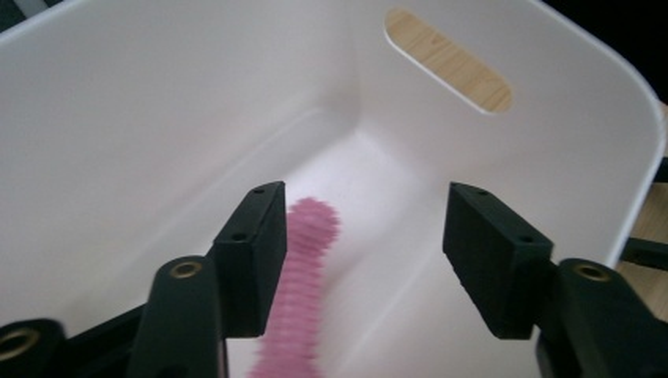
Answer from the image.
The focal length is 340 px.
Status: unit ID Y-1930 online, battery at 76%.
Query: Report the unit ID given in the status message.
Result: Y-1930
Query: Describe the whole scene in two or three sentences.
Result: Two black gripper jaws are spread apart over the inside of a white plastic bin with an oval handle cutout. A long, pink, bumpy-textured item lies in the bin, partly hidden by the left jaw. A light wood-grain surface shows through the cutout and at the right edge.
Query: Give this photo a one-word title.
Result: Container
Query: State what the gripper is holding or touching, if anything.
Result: The gripper's jaws are open and don't appear to be holding anything.
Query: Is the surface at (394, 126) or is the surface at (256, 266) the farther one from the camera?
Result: surface at (394, 126)
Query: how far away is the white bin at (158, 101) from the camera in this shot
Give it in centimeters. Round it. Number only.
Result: 18
